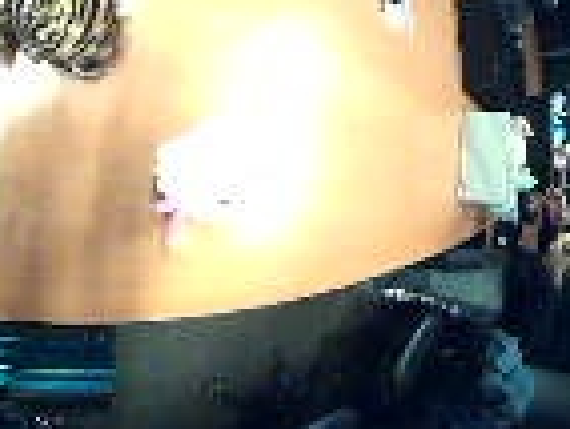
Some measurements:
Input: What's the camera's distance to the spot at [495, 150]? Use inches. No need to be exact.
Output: 37
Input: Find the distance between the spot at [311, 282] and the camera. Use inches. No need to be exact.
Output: 23
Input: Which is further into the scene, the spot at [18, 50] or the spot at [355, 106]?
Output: spot at [355, 106]
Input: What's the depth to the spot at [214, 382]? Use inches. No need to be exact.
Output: 56
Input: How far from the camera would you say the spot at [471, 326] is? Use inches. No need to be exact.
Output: 74
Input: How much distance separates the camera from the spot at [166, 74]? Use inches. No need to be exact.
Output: 13
